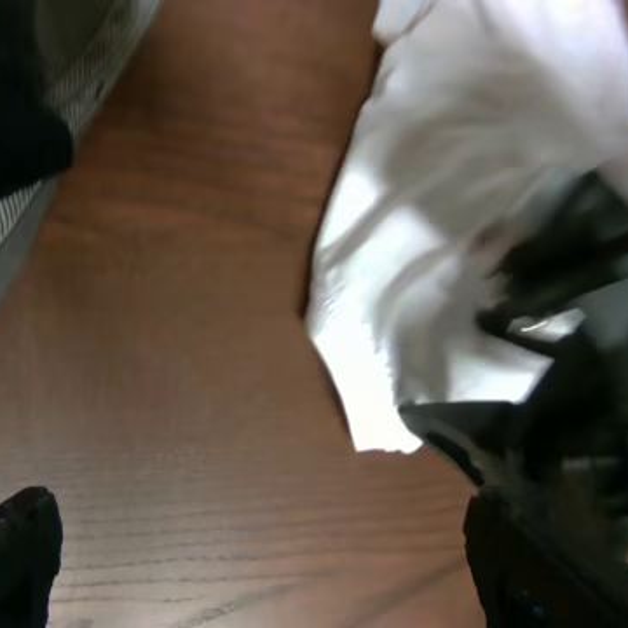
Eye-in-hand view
<question>How far does the hand need to go straight ahead to be even with the white cloth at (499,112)? Tell me briefly.</question>
<answer>Around 28.7 cm to go.</answer>
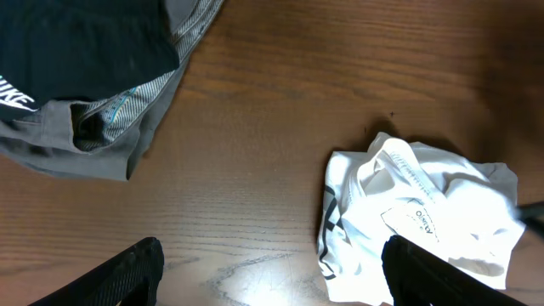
<question>How far does the hand need to go straight ahead to be even with the white cloth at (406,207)? Tell me briefly.</question>
<answer>Around 16.1 cm to go.</answer>
